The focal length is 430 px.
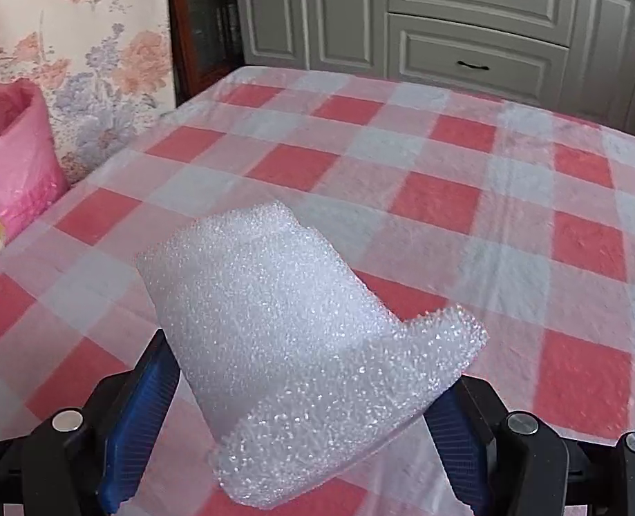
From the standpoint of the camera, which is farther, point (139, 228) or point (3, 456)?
point (139, 228)

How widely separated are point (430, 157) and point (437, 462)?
9.41 inches

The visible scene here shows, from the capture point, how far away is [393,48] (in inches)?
62.59

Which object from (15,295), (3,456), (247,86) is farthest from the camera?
(247,86)

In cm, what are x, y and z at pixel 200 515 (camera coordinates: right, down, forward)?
(-4.6, 10.8, 14.9)

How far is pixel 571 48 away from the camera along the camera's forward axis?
4.000 feet

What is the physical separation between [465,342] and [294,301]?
0.041 metres

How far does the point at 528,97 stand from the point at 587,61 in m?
0.292

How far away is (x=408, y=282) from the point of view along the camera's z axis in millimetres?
237

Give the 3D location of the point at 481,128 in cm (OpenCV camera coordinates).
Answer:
(15.4, -11.8, 36.4)

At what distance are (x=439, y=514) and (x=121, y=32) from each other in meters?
0.755

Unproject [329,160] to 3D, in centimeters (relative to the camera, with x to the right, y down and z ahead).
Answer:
(1.0, -7.7, 33.1)

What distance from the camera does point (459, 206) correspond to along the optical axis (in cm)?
28.3

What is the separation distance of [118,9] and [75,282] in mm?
559

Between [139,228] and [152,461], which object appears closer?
[152,461]

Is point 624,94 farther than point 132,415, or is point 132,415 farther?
point 624,94

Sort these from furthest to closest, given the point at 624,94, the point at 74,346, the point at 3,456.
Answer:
1. the point at 624,94
2. the point at 74,346
3. the point at 3,456

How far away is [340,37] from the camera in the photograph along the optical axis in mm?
1670

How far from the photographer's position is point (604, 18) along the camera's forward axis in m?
1.075

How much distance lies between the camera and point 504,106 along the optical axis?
39.7 cm

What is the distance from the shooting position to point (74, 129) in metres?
0.579

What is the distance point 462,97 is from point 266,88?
0.216 m

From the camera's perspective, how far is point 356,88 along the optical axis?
435 millimetres
